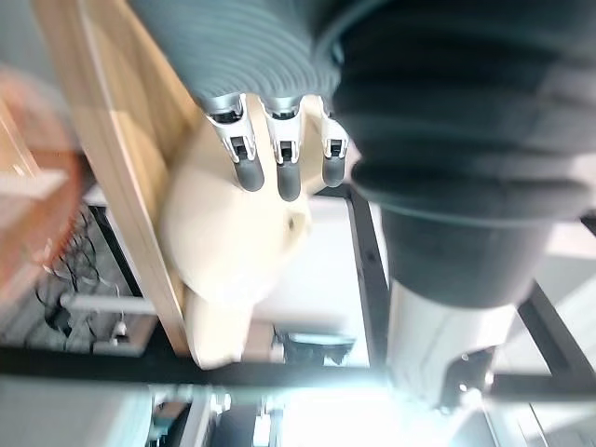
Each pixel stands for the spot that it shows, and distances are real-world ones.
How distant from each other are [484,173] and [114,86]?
0.281 ft

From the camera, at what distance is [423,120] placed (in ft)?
0.17

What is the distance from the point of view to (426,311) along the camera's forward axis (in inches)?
2.77

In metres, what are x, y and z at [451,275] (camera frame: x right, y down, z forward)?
(0.032, 0.010, 0.062)

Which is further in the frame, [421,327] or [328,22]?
[421,327]

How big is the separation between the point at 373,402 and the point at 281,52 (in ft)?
0.63

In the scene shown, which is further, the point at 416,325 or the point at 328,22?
the point at 416,325

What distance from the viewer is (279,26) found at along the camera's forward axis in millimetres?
53

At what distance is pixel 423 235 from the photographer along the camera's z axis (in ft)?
0.20

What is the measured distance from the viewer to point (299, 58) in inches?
2.37

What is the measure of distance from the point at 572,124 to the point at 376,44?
0.04m

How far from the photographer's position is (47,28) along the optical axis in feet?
0.19

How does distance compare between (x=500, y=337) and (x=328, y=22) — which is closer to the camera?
(x=328, y=22)

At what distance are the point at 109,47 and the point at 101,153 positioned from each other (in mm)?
26

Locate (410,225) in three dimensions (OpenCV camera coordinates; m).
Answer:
(0.023, -0.001, 0.062)

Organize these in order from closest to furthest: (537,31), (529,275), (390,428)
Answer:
(537,31) → (529,275) → (390,428)

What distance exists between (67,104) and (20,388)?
7.16 inches

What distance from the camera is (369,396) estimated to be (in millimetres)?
177

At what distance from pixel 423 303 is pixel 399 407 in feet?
0.17

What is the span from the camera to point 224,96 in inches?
3.03

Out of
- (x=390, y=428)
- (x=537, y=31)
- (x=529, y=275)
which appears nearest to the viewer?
(x=537, y=31)

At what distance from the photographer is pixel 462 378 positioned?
0.265 ft

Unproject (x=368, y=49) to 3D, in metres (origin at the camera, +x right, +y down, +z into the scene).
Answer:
(0.011, -0.033, 0.052)
